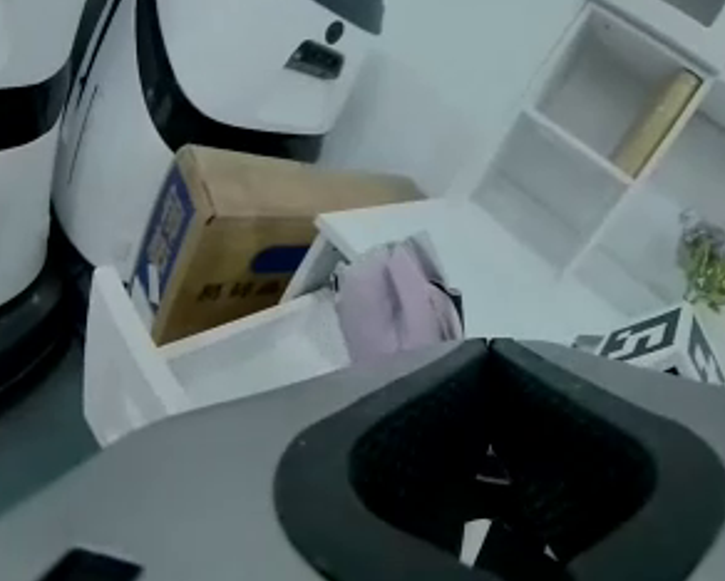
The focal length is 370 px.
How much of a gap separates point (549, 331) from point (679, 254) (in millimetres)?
426

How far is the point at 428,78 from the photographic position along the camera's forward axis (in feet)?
3.051

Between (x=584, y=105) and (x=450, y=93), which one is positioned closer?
(x=584, y=105)

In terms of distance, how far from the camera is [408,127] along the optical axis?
1006 millimetres

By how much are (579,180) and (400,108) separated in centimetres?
55.7

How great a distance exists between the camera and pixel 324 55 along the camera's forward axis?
2.345 feet

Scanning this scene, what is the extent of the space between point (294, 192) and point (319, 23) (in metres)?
0.351

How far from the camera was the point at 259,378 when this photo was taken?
0.527 metres

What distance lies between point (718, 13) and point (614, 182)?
0.390 meters

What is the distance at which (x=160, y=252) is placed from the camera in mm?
617

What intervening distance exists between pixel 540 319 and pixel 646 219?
1.537ft

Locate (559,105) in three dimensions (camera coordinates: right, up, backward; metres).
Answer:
(0.469, 0.437, -0.742)

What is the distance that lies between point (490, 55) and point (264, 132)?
61.0 centimetres

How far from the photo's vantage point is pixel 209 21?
0.559 m

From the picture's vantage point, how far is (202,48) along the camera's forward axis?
1.929 ft

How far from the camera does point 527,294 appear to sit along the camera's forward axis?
599mm

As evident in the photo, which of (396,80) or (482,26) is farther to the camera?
(396,80)

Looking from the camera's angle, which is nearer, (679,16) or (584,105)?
(679,16)

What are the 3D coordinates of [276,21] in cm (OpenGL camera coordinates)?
(-18.9, 46.6, -58.5)

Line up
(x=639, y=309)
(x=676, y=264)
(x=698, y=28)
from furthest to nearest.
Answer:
(x=639, y=309)
(x=676, y=264)
(x=698, y=28)

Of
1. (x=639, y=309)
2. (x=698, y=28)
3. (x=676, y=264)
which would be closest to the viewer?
(x=698, y=28)

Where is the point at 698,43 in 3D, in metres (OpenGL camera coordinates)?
(0.568, 0.397, -0.369)

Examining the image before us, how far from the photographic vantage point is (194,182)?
53.1 centimetres
